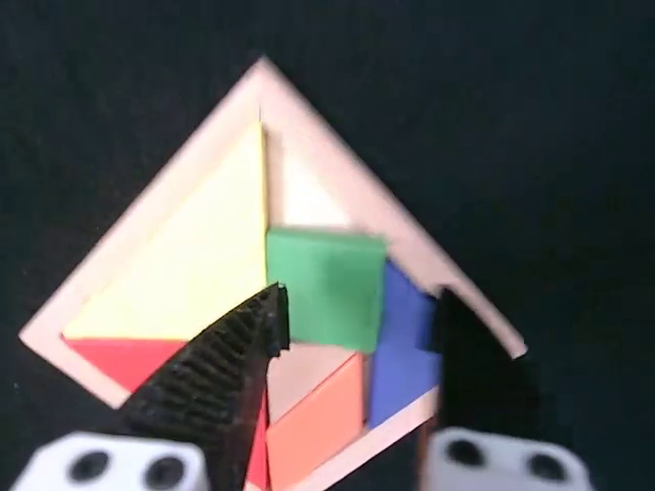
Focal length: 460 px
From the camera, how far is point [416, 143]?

Approximately 5.7 inches.

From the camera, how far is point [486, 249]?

Approximately 6.2 inches.

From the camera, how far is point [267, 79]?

Approximately 5.1 inches.

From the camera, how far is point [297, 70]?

Approximately 5.4 inches.

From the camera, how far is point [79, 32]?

Approximately 5.3 inches.

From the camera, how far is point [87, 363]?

Approximately 6.6 inches.

